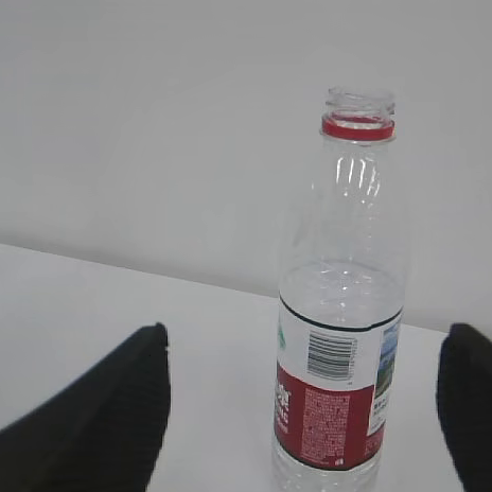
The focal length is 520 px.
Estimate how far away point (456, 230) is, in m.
0.431
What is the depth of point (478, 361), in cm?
9.7
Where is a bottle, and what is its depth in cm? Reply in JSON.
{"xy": [344, 251], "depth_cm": 23.3}
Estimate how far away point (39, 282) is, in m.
0.495
